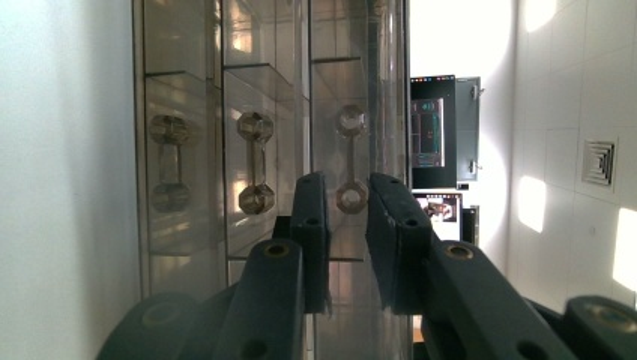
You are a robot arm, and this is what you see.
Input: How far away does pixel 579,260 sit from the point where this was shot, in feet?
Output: Approximately 8.9 feet.
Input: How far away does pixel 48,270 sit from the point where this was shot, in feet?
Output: Approximately 0.3 feet.
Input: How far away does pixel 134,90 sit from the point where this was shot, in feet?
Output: Approximately 0.4 feet.
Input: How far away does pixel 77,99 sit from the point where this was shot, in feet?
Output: Approximately 0.3 feet.
